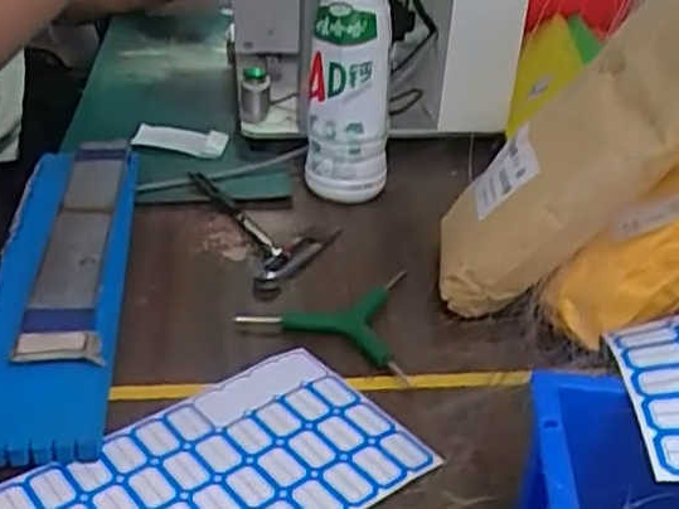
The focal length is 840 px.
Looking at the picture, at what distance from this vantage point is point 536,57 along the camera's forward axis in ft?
2.53

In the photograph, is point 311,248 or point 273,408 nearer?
point 273,408

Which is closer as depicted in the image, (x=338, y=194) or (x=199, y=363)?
(x=199, y=363)

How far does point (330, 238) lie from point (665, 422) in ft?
1.08

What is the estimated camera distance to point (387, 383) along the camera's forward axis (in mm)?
499

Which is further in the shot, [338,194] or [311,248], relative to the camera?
[338,194]

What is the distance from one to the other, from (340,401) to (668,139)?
0.753 feet

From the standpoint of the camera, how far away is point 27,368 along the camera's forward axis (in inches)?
18.41

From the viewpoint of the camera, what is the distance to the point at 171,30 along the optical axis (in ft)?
3.83

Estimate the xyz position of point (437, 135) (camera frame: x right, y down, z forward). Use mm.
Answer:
(91, -110, 788)

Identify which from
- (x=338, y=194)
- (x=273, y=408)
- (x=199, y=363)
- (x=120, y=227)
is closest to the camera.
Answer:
(x=273, y=408)

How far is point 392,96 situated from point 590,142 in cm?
35.5

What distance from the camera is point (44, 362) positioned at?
0.47 metres

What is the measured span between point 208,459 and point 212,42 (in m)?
0.74

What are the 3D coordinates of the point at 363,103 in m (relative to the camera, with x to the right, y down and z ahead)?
(0.019, -0.117, 0.660)

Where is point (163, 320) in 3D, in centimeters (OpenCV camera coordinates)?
(-11.6, 4.3, 55.1)

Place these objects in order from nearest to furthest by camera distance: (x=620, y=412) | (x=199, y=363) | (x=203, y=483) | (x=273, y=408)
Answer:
(x=620, y=412)
(x=203, y=483)
(x=273, y=408)
(x=199, y=363)

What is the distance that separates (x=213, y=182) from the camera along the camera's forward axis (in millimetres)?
715

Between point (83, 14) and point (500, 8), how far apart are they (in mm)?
859

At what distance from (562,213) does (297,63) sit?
0.57 m

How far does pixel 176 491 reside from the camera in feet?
1.36

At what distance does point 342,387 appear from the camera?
19.08 inches

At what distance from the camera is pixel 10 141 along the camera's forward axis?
3.057 ft
